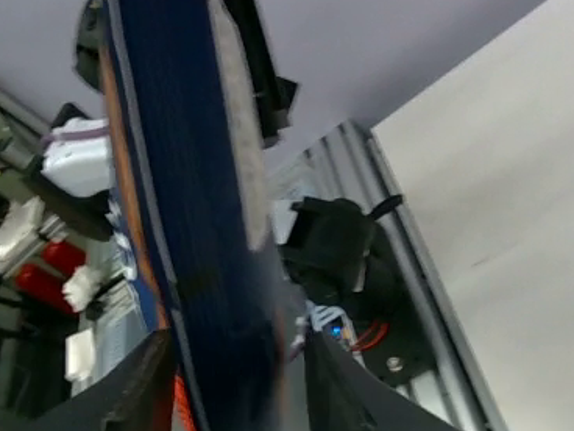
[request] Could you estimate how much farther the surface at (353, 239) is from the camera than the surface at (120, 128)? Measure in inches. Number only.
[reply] 17
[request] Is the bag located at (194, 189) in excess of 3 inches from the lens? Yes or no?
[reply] Yes.
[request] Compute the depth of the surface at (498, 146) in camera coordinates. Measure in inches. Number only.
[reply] 26
